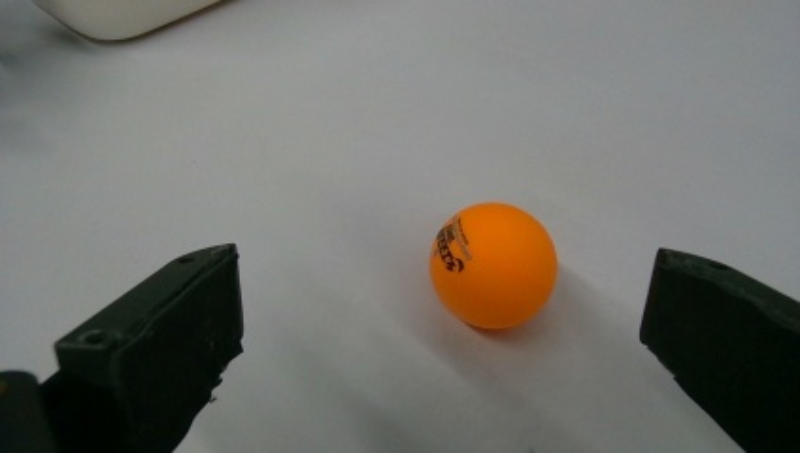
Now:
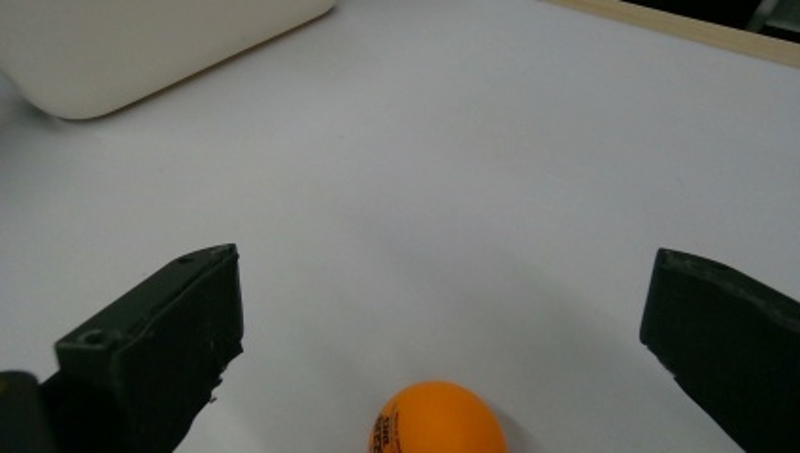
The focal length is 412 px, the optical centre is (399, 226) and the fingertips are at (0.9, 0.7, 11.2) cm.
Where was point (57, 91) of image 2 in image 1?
[90, 13]
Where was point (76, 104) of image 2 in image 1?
[109, 26]
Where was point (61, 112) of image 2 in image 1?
[94, 33]
